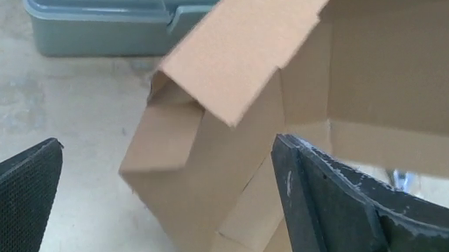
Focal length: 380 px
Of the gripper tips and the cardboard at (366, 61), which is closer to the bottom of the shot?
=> The gripper tips are closer to the bottom edge than the cardboard at (366, 61).
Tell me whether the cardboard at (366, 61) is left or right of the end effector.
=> I'm going with right.
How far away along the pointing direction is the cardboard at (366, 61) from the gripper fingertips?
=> Close to 0.216 meters.
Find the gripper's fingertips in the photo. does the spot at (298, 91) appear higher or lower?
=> The spot at (298, 91) is higher in the photo.
